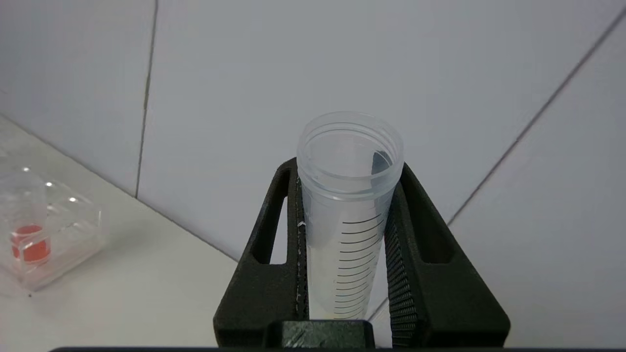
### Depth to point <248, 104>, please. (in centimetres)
It's about 37.3 centimetres away.

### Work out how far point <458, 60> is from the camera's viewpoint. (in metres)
Point <458, 60> sits about 0.282 metres away.

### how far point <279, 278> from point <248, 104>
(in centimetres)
Best guess: 30.0 centimetres.

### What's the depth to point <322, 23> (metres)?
Approximately 0.312 metres.

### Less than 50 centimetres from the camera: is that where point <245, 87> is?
Yes

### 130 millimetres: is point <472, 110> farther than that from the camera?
Yes

